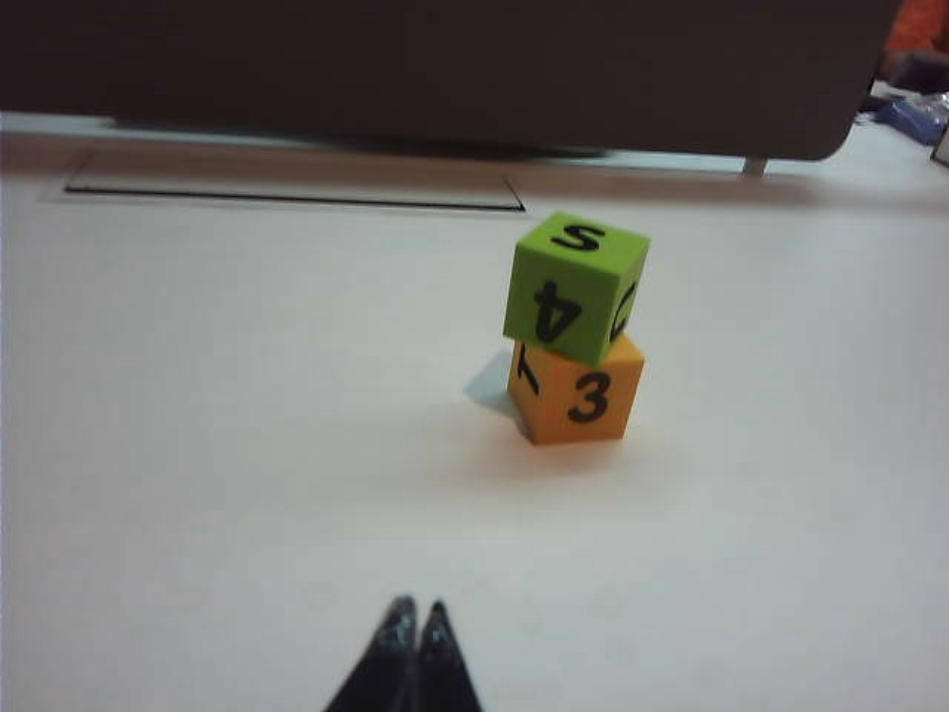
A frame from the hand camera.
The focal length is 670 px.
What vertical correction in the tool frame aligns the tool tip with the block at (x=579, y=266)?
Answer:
1.2 inches down
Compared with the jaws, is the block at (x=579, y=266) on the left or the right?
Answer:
right
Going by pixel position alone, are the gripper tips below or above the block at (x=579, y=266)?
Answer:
below
